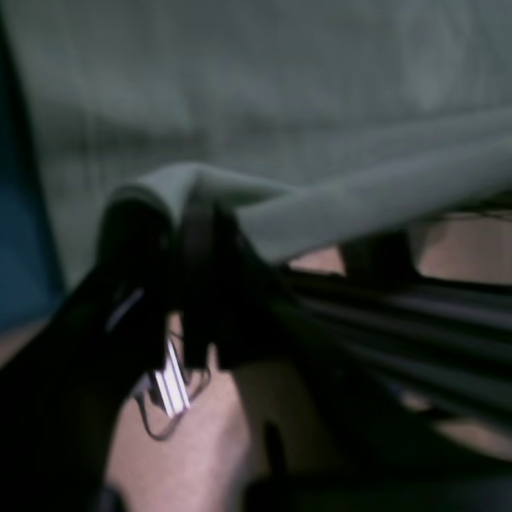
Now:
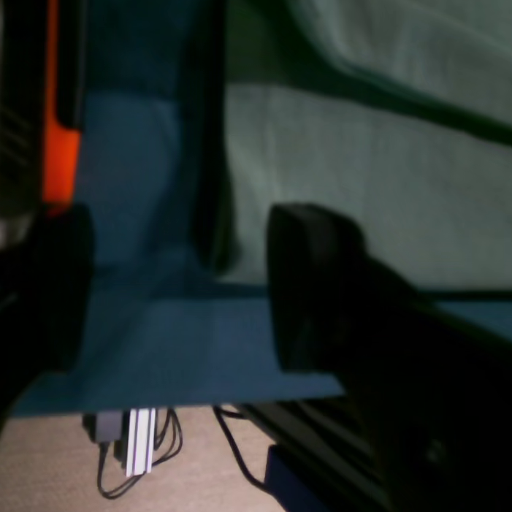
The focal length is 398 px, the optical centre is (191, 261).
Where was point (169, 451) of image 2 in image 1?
[201, 382]
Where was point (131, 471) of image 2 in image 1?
[172, 411]
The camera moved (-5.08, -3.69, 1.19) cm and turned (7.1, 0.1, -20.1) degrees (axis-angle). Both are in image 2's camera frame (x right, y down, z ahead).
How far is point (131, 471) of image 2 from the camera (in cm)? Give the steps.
In image 1: (172, 411)
Lens distortion: small
Without the rotation = (172, 411) rotated by (-7.1, -0.1, 20.1) degrees = (108, 452)
Disparity in x = 108 − 131 = -23 px
Pixels from centre = 108 − 191 = -83 px
Depth = (focal length × move right − pixels from centre × move ahead) ÷ disparity = (398 × (-5.08) − (-83) × 1.19) ÷ (-23) = (-2021.84 − (-98.77)) ÷ (-23) = -1923.07 ÷ (-23) = 83.6 cm
